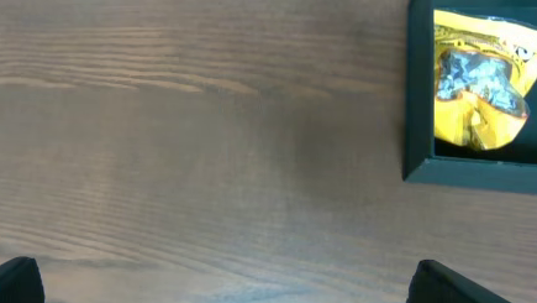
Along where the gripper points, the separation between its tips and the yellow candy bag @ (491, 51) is 25.5 centimeters.
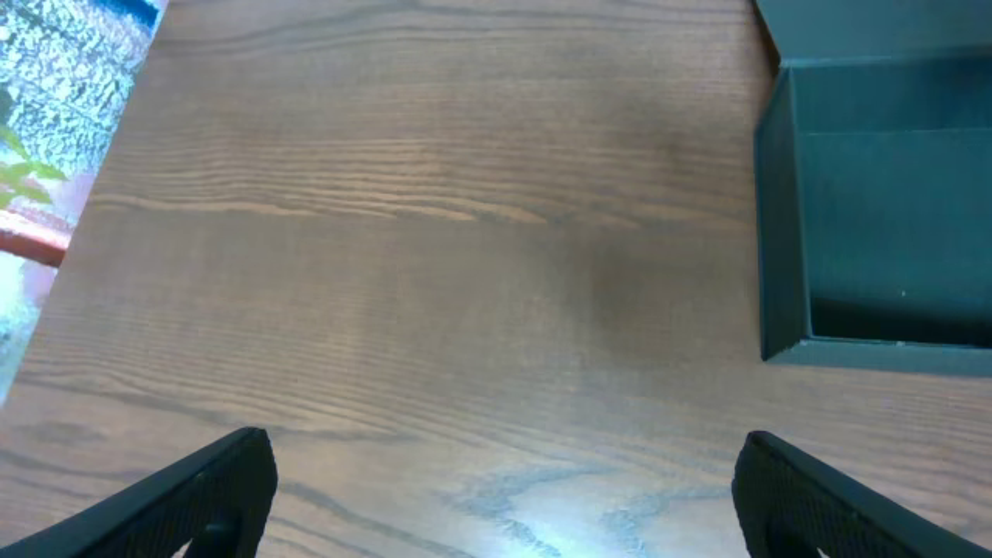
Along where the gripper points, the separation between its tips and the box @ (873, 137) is 31.0 centimeters.
